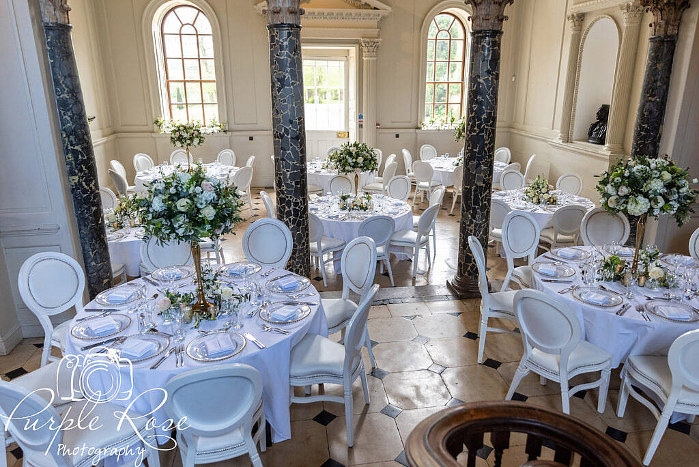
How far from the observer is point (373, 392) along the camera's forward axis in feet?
12.0

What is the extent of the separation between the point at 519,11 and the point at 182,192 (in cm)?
961

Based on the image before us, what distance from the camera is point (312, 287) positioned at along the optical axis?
11.8ft

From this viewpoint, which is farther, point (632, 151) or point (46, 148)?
point (632, 151)

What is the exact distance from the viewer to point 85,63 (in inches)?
335

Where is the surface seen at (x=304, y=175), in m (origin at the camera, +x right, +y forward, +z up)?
(-0.45, 4.75, 0.58)

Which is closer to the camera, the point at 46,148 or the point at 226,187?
the point at 226,187

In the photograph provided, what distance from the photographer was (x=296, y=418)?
3393mm

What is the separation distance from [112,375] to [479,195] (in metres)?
3.72

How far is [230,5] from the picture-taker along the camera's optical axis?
30.8ft

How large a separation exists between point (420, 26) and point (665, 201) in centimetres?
776

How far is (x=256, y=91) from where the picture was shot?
992cm

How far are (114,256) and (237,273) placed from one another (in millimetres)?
1909

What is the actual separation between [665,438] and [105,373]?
356 cm

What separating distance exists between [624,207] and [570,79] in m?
5.85

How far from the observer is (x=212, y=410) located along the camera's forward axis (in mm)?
2311

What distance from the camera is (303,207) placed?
482 cm

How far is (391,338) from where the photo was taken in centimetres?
441

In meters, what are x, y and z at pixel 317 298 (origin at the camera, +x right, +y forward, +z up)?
(-0.23, 3.41, -0.46)

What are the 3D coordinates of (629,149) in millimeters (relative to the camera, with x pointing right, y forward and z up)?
(4442, 7523, 1336)

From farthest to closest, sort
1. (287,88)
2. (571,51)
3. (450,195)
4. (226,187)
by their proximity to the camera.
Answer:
(450,195)
(571,51)
(287,88)
(226,187)

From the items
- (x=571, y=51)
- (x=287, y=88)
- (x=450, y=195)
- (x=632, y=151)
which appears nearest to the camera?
(x=287, y=88)

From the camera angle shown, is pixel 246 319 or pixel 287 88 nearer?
pixel 246 319
